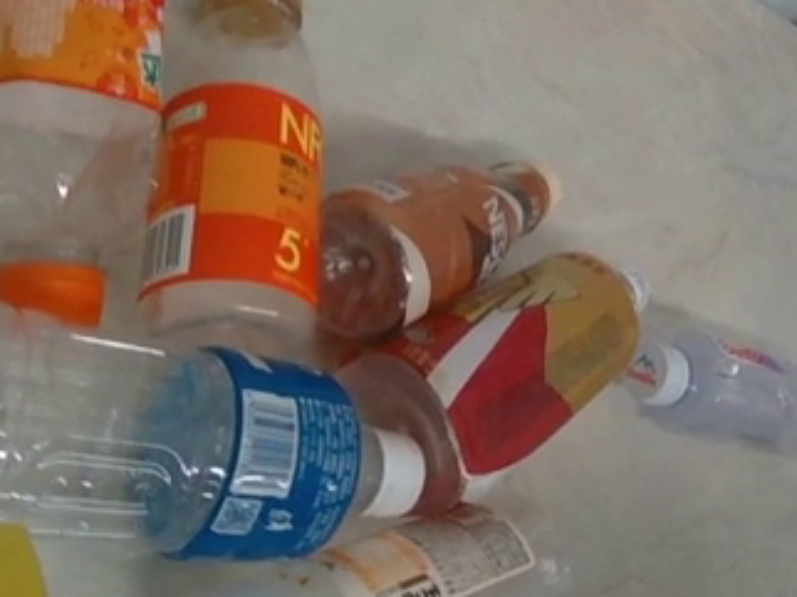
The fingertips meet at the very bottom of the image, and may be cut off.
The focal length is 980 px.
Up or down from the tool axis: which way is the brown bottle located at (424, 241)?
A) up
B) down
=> B
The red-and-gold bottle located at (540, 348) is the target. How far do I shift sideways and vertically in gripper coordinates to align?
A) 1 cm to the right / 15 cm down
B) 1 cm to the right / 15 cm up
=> A
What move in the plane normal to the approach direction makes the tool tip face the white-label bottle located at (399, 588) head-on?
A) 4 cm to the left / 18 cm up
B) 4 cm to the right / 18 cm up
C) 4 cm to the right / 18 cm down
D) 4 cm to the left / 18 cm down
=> D
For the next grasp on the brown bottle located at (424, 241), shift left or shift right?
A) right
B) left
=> B
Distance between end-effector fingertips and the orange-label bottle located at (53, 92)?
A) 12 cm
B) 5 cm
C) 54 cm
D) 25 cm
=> D
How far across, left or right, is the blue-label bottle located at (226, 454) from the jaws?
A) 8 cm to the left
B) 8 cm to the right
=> A
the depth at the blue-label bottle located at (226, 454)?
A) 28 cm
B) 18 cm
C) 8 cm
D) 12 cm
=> A
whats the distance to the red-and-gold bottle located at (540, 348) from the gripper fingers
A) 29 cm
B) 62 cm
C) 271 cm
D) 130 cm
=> A
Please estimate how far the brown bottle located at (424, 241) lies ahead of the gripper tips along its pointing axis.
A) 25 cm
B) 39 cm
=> A
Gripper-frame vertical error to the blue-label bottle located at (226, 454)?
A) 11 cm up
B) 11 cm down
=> B
